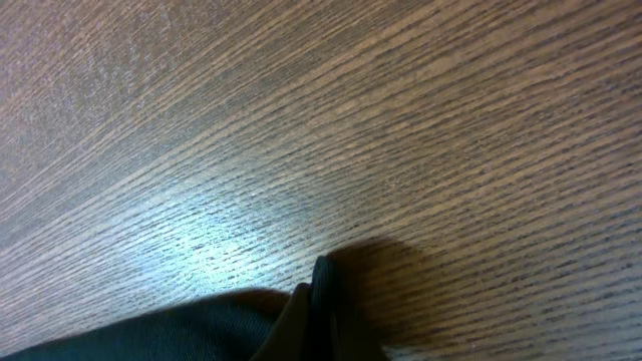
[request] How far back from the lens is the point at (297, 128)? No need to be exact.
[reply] 10 cm or so.
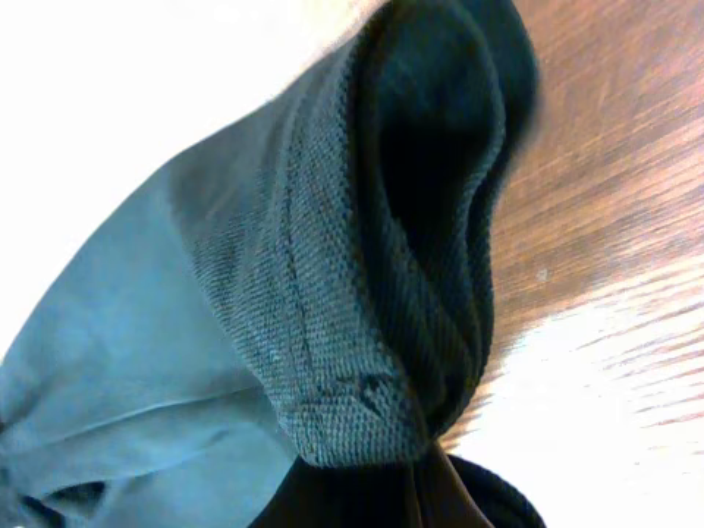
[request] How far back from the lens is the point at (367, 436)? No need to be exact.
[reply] 7 cm or so.
